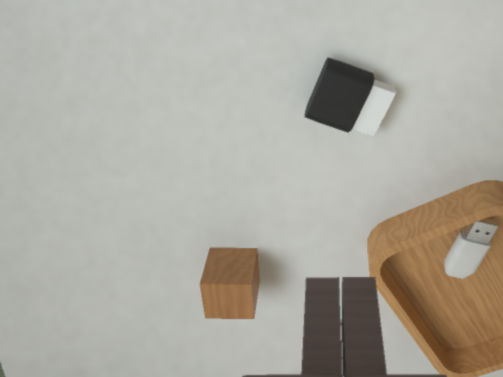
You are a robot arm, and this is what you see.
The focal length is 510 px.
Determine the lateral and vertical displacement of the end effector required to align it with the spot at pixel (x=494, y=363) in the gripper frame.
Shift it 9.1 cm to the right and 15.4 cm down.

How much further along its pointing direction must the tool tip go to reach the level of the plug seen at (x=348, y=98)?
It's 9.9 cm.

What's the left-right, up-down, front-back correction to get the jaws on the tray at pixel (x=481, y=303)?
8.3 cm to the right, 12.2 cm down and 11.4 cm forward in the gripper frame.

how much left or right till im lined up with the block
4.9 cm to the left, roughly.

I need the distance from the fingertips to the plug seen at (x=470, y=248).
roughly 14.3 cm

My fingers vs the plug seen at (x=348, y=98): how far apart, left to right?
Maybe 0.6 cm to the right.

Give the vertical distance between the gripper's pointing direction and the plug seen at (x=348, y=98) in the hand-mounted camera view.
Around 0.9 cm up, I think.

